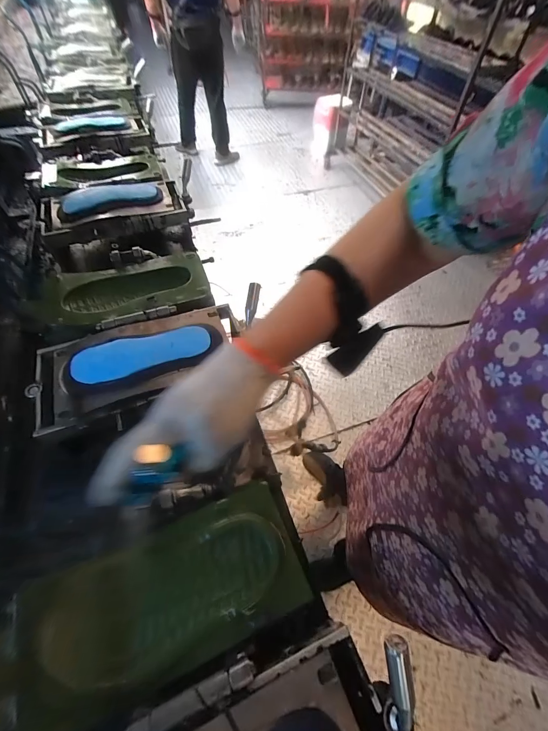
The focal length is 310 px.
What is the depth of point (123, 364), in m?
0.583
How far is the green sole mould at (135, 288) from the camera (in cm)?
73.4
